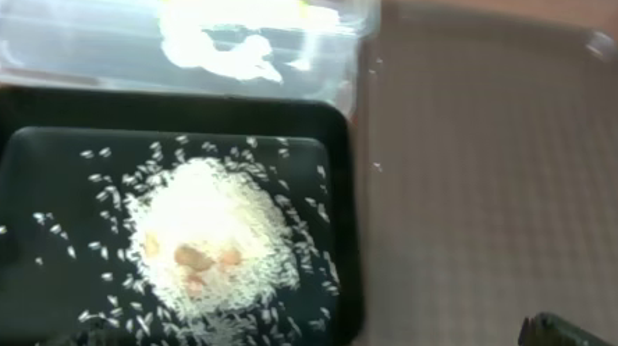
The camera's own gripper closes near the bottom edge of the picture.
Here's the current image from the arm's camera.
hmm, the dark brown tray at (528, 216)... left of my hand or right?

Right.

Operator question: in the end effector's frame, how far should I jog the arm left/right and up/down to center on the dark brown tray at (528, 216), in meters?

0.177 m right / 0.121 m down.

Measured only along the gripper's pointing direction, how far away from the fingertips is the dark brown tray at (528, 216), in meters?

Roughly 0.255 m.

